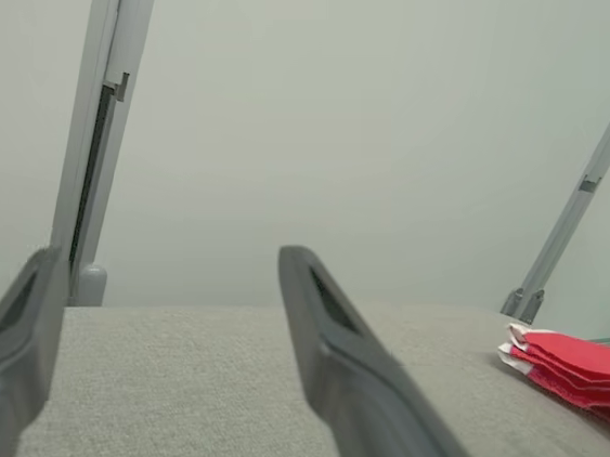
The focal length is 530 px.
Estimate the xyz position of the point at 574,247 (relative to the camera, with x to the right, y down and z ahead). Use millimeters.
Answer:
(548, 39, 1247)

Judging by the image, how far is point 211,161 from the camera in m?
0.719

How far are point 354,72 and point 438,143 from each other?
228 mm

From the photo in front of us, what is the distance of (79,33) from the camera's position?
1.814ft

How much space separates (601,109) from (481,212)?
313 mm

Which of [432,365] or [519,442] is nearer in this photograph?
[519,442]

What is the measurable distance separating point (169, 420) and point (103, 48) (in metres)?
0.455

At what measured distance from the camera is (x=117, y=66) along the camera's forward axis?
23.45 inches

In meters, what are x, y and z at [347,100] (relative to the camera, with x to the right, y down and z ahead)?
(0.057, -0.186, 0.801)

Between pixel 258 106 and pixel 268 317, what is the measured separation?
0.351 metres

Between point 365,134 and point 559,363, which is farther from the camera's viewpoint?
point 365,134

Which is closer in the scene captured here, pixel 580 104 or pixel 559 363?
pixel 559 363

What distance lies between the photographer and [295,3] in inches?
27.12

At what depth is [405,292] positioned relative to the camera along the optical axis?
1073 millimetres

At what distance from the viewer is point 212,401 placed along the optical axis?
12.58 inches

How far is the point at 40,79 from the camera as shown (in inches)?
21.52

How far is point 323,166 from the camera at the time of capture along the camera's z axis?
0.830 metres

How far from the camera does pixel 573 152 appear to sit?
3.806 feet

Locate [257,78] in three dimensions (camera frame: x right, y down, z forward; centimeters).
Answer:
(-6.4, -19.8, 70.4)

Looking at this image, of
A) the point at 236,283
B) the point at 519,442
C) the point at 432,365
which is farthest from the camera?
the point at 236,283

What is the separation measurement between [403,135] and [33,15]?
580 millimetres

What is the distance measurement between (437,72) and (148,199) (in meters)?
0.485

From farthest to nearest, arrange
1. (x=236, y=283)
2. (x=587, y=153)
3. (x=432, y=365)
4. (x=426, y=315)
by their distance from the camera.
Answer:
1. (x=587, y=153)
2. (x=236, y=283)
3. (x=426, y=315)
4. (x=432, y=365)
